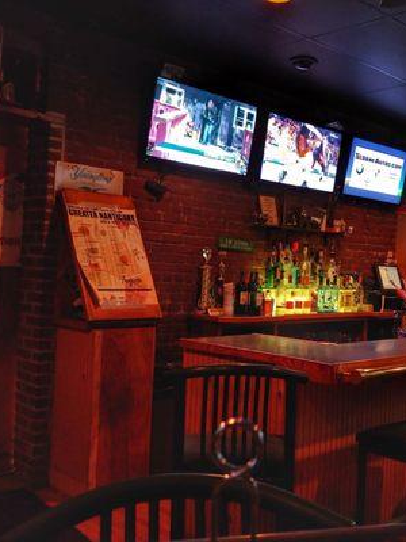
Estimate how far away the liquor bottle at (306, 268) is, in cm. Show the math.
Edges: (305, 245), (305, 285)
Real size: about 34.1 cm
Apparent size = 285 - 245 = 40 px
Focal length: about 630 px
Depth = focal length * real size / apparent size = 630 * 34.1 / 40 = 537.1 cm
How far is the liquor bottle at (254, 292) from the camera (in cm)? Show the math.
Edges: (253, 270), (254, 314)
Real size: about 32.2 cm
Apparent size = sqrt((254 - 253)^2 + (314 - 270)^2) = 44 px
Depth = focal length * real size / apparent size = 630 * 32.2 / 44 = 461.0 cm
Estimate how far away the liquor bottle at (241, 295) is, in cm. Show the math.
Edges: (243, 270), (240, 315)
Real size: about 32.3 cm
Apparent size = sqrt((243 - 240)^2 + (315 - 270)^2) = 45 px
Depth = focal length * real size / apparent size = 630 * 32.3 / 45 = 452.2 cm
